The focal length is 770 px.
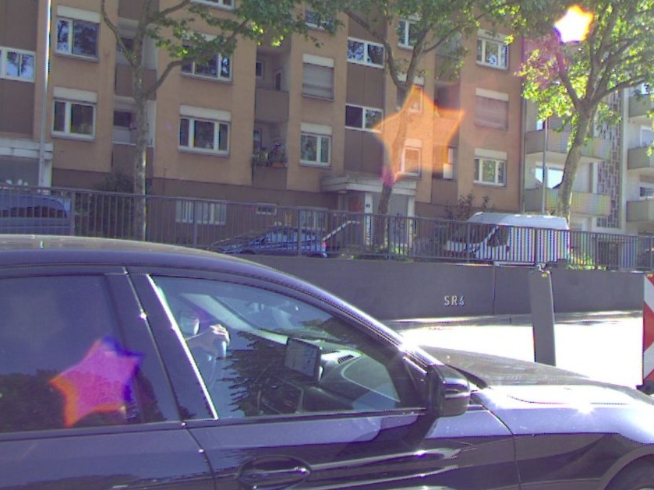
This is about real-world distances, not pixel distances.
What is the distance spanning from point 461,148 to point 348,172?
26.9 feet

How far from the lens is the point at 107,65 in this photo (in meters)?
27.2

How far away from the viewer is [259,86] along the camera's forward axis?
3052 centimetres

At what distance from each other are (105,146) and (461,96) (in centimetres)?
1733

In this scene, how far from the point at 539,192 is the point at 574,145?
4.70 metres

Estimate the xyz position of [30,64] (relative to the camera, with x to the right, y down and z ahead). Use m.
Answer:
(-10.16, -5.96, 25.82)

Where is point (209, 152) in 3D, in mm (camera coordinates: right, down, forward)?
(-4566, -3428, 29404)

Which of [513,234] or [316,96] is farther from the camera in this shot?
[316,96]

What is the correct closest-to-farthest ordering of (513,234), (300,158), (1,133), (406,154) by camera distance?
(1,133)
(513,234)
(300,158)
(406,154)

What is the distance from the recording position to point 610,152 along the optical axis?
4250 cm

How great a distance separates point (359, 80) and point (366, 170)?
3.81 meters

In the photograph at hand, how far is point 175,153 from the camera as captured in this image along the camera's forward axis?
28.6 metres

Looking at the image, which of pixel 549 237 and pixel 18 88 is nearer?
pixel 18 88

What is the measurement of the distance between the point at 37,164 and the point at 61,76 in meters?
4.05

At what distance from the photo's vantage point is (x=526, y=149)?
127 feet

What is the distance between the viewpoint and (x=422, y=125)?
115 ft

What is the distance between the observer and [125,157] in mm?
27577

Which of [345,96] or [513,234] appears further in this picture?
[345,96]

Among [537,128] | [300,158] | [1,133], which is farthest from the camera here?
[537,128]

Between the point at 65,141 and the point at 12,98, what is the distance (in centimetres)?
218

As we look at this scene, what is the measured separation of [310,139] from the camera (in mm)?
34151

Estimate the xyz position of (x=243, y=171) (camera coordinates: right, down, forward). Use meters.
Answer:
(-3.33, -2.79, 30.12)

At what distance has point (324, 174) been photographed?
1239 inches
